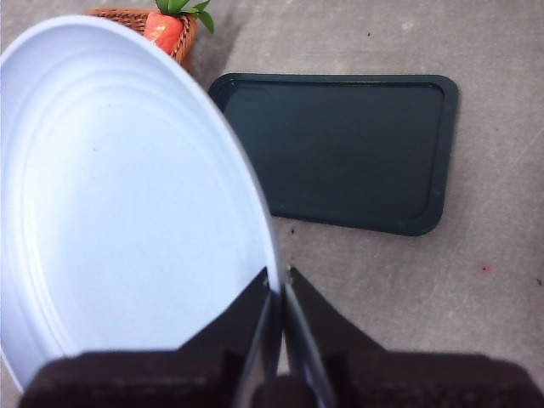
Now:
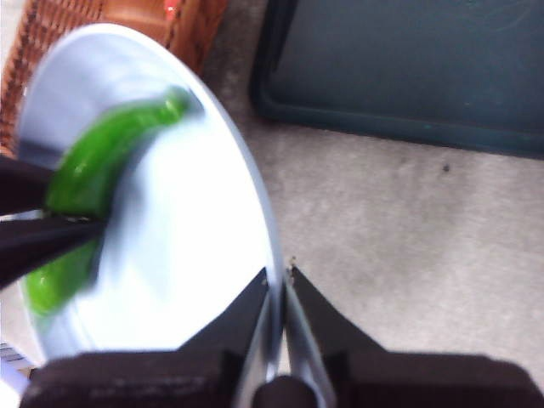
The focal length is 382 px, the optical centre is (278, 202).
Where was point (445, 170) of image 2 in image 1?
[292, 232]
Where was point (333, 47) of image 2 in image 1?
hidden
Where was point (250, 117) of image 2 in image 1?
hidden
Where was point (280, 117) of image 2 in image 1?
hidden
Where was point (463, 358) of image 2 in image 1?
on the gripper
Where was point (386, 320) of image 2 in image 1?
hidden
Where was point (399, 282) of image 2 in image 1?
hidden
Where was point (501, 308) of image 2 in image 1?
hidden
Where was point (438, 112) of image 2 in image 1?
[289, 199]
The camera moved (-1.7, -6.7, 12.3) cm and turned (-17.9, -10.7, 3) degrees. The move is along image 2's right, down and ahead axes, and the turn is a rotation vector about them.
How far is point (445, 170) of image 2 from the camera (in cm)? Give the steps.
Same point in image 1: (292, 232)
Lens distortion: small
With the camera's turn undone = (292, 232) rotated by (17.9, 10.7, -3) degrees = (365, 107)
Parallax in x = 365 − 445 = -80 px
Pixels from centre = 365 − 278 = 87 px
Depth = (focal length × move right − pixels from centre × move ahead) / parallax = (382 × (-1.7) − 87 × 12.3) / (-80) = (-649.4 − 1070.1) / (-80) = -1719.5 / (-80) = 21.5 cm
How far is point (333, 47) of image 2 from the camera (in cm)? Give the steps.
Same point in image 1: hidden, so can't triangulate
Estimated depth ≈ 25.4 cm
